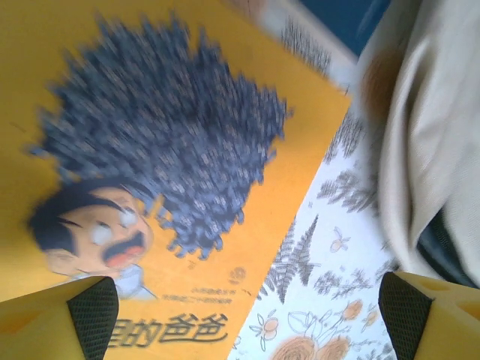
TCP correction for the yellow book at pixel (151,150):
left by 3.8 cm, then up by 3.2 cm
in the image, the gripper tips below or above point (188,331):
above
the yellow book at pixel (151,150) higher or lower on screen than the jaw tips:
higher
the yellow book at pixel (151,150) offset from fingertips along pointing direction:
4.0 cm
